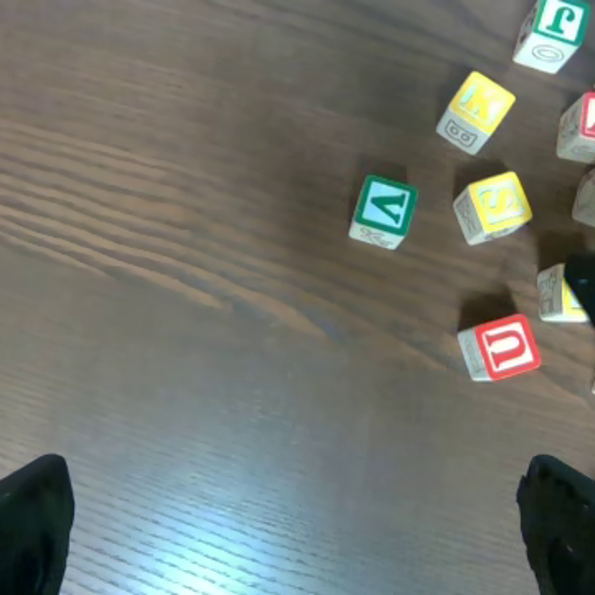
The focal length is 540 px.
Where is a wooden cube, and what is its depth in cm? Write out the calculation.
Position in the image: (491, 207)
Endpoints: (481, 180), (503, 235)
Apparent size = √((503 - 481)² + (235 - 180)²) = 59 px
Physical size ≈ 3.4 cm
Distance from the camera = focal length × physical size / apparent size = 540 × 3.4 / 59 = 31.1 cm
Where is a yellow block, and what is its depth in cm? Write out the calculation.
Position in the image: (483, 99)
Endpoints: (461, 88), (503, 116)
Apparent size = √((503 - 461)² + (116 - 88)²) = 50 px
Physical size ≈ 2.9 cm
Distance from the camera = focal length × physical size / apparent size = 540 × 2.9 / 50 = 31.3 cm
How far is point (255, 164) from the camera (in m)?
0.336
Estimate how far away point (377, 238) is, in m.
0.316
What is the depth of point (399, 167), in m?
0.336
